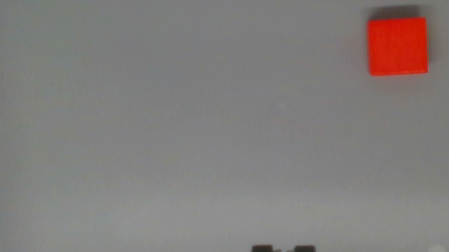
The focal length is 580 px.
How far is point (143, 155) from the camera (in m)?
0.490
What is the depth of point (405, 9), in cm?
47.4
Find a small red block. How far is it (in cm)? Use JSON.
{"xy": [396, 46], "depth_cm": 45.7}
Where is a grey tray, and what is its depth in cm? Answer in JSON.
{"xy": [167, 70], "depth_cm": 48.5}
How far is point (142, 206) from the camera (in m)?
0.493
